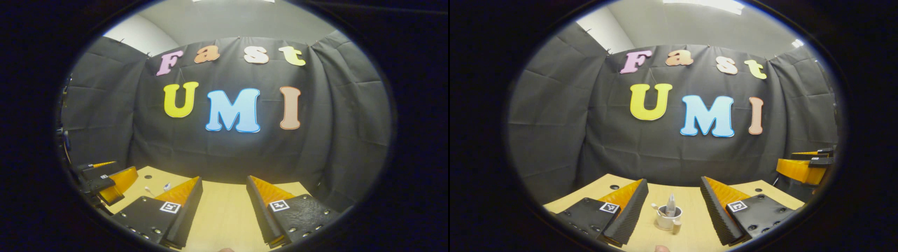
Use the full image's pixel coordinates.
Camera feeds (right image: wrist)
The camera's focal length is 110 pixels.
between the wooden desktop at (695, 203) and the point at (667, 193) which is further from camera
point at (667, 193)

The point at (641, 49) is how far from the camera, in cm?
91.1

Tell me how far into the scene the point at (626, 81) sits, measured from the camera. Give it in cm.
87.8

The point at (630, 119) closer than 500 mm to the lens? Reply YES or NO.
NO.

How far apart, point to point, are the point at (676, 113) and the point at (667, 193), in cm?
63.1

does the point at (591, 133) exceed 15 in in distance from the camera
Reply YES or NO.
YES.

